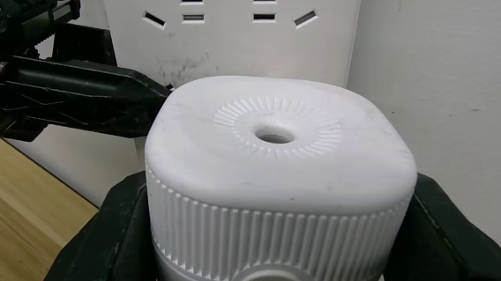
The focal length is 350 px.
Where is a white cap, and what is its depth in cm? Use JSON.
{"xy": [280, 184], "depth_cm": 6.0}
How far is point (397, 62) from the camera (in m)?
0.14
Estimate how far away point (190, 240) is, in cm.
6.5
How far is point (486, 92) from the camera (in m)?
0.13
